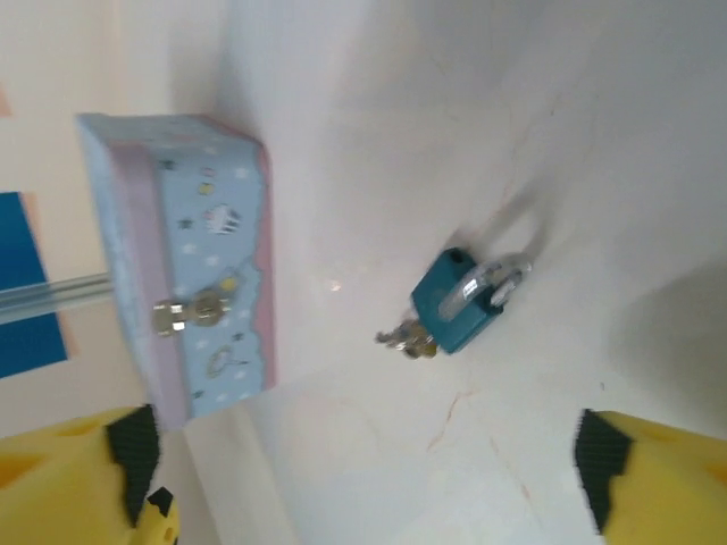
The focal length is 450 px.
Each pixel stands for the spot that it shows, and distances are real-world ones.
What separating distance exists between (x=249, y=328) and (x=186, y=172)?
104 millimetres

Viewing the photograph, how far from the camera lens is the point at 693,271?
0.089m

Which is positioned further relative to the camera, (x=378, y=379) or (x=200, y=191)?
(x=200, y=191)

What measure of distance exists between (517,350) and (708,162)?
0.218 feet

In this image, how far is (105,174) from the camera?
217 millimetres

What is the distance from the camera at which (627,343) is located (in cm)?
10.3

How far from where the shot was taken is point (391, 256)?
168mm

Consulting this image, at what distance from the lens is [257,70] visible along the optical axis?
22.4 cm

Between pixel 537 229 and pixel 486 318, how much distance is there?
0.090 ft

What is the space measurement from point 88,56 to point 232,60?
1.217 feet

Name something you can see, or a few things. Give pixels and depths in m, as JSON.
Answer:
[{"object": "key", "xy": [406, 336], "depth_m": 0.171}, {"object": "tin", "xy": [202, 267], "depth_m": 0.242}, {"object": "teal padlock", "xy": [454, 308], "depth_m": 0.126}]

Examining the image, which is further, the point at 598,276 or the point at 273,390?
the point at 273,390

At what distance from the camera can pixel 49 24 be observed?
1.501 ft

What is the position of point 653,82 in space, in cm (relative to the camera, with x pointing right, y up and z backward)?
(5.8, 3.8, -8.7)

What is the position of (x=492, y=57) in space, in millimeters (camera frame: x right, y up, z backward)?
(34, 56, -115)

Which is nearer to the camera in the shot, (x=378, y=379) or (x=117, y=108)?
(x=378, y=379)

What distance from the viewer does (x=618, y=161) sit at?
0.096 m

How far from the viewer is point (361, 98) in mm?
162
